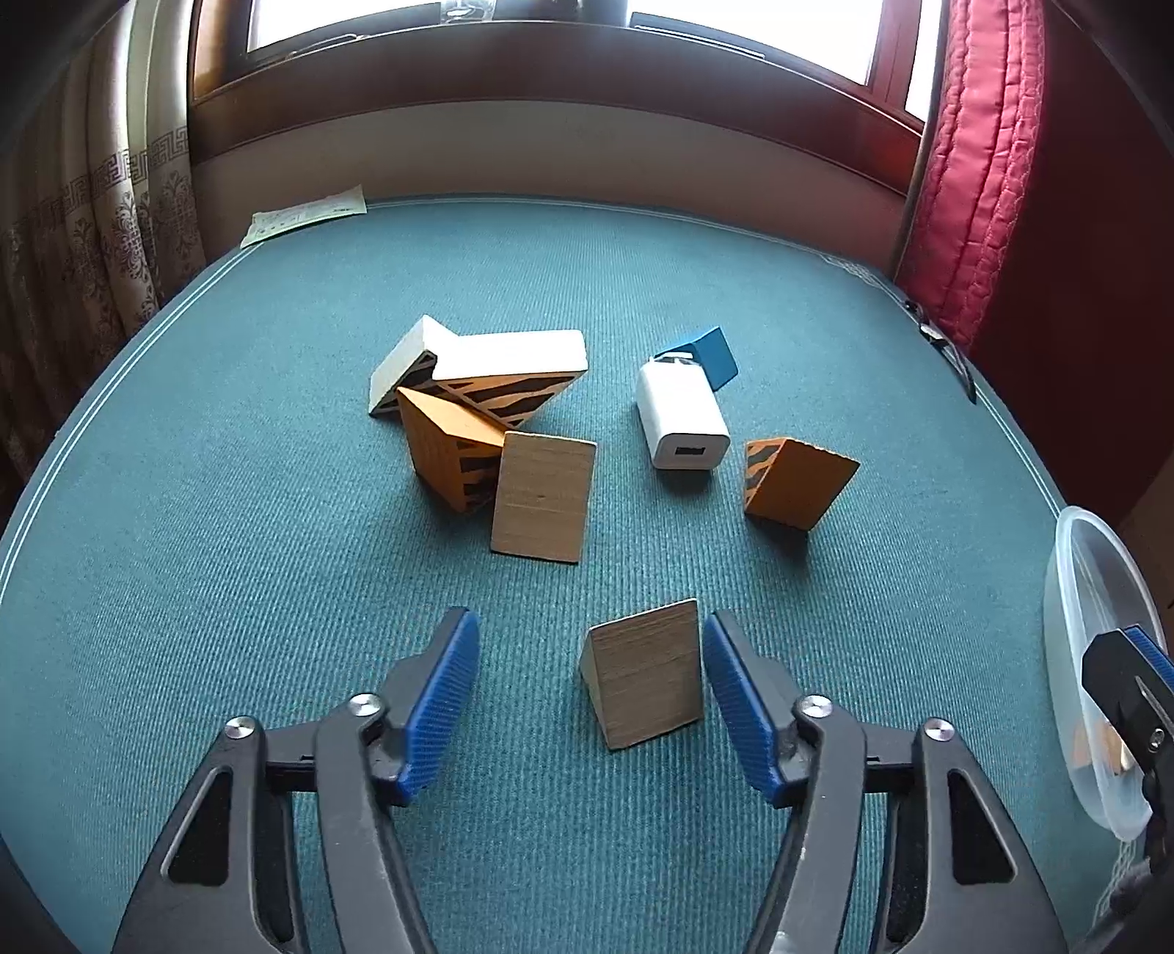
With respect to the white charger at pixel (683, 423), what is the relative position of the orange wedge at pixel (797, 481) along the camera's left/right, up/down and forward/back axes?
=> Right 3.9 cm, down 2.2 cm, back 1.6 cm.
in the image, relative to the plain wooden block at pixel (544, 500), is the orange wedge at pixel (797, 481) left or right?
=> Right.
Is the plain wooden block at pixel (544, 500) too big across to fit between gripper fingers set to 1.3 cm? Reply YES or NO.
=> YES.
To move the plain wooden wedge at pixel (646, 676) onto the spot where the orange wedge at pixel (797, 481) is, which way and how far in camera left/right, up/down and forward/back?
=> Right 6.0 cm, up 5.1 cm, forward 4.0 cm.
